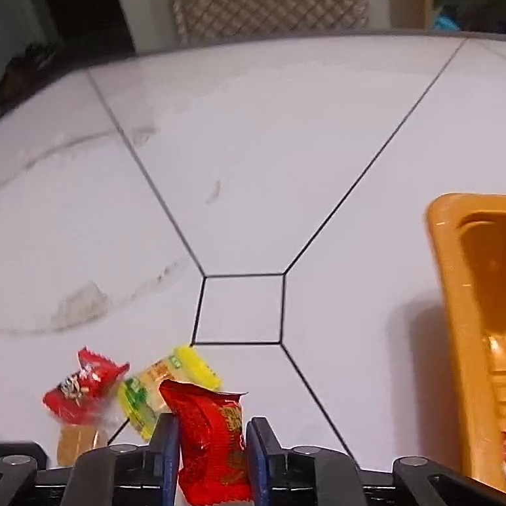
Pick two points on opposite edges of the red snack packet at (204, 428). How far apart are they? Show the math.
Actual size: about 3.4 cm
Edge pixels: (198, 386), (215, 504)
Apparent size = sqrt((215 - 198)^2 + (504 - 386)^2) = 119 px
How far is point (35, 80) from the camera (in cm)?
233.4
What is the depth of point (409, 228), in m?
0.27
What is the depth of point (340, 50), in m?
0.42
